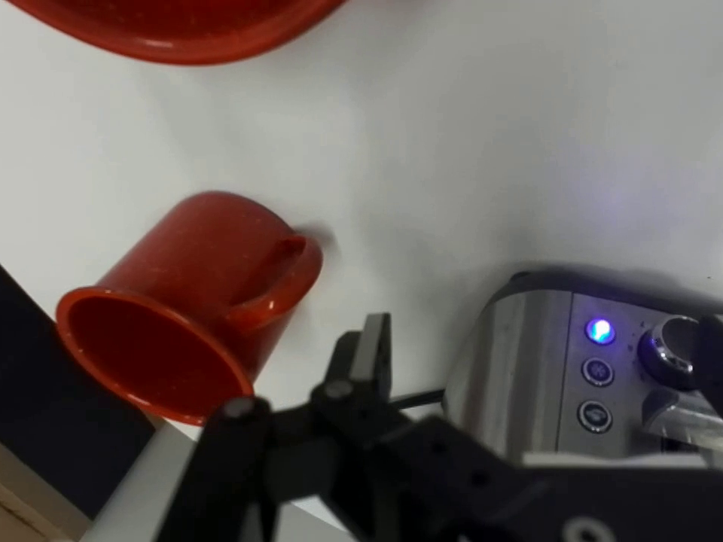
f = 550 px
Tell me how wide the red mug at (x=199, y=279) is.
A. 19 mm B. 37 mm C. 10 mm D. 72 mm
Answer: D. 72 mm
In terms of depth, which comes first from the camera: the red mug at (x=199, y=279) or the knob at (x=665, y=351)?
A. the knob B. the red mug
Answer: A. the knob
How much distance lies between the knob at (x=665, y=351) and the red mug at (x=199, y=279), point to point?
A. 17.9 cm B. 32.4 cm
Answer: A. 17.9 cm
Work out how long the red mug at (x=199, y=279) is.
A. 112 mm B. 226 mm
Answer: A. 112 mm
